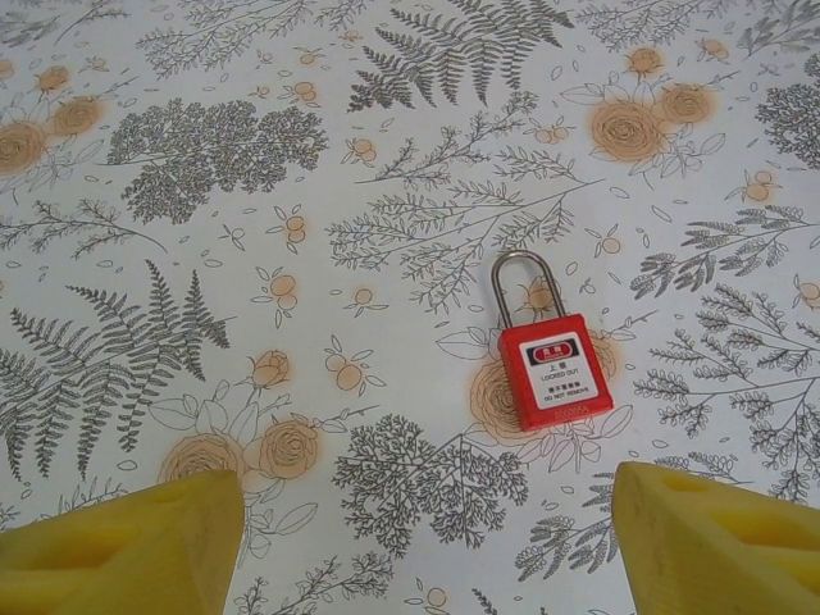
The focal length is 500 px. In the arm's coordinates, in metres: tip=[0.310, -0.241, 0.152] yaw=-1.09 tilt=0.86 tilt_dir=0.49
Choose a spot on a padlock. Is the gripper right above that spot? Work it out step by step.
Padlock: at (556, 378)
Where the gripper would land: (425, 510)
Error right in the picture ≈ 0.058 m
Error up in the picture ≈ 0.052 m
Picture right, in the arm's axes = (cos(yaw), sin(yaw)) = (cos(-1.09), sin(-1.09)) = (0.462, -0.887)
Picture up, in the arm's axes = (-sin(yaw), cos(yaw)) = (0.887, 0.462)
Move = error right × picture right + error up × picture up = 0.058 × (0.462, -0.887) + 0.052 × (0.887, 0.462) = (0.073, -0.027) m
Target = tip + move = (0.310, -0.241) + (0.073, -0.027) = (0.383, -0.268) m
Distance to move = √(0.073² + (-0.027)²) = 0.078 m
Lined up (within 0.02 m)? 0.078 ≥ 0.02, so no
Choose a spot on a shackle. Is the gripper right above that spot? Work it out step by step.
Shackle: at (510, 255)
Where the gripper would land: (425, 510)
Error right in the picture ≈ 0.044 m
Error up in the picture ≈ 0.117 m
Picture right, in the arm's axes = (cos(yaw), sin(yaw)) = (cos(-1.09), sin(-1.09)) = (0.462, -0.887)
Picture up, in the arm's axes = (-sin(yaw), cos(yaw)) = (0.887, 0.462)
Move = error right × picture right + error up × picture up = 0.044 × (0.462, -0.887) + 0.117 × (0.887, 0.462) = (0.124, 0.015) m
Target = tip + move = (0.310, -0.241) + (0.124, 0.015) = (0.434, -0.226) m
Distance to move = √(0.124² + 0.015²) = 0.125 m
Lined up (within 0.02 m)? 0.125 ≥ 0.02, so no
